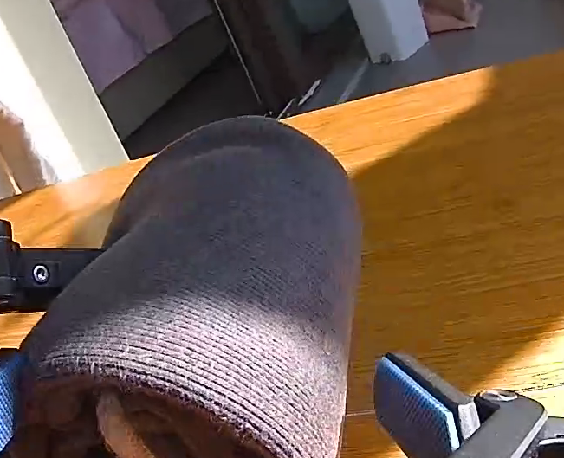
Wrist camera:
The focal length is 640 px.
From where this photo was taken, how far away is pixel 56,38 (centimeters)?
96.5 centimeters
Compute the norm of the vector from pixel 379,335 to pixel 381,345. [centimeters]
0.9 centimeters
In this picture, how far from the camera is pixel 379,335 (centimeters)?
31.9 centimeters
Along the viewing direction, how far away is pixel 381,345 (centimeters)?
31.1 centimeters
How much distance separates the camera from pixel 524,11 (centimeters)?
221.3 centimeters
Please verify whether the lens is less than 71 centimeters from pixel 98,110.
nope
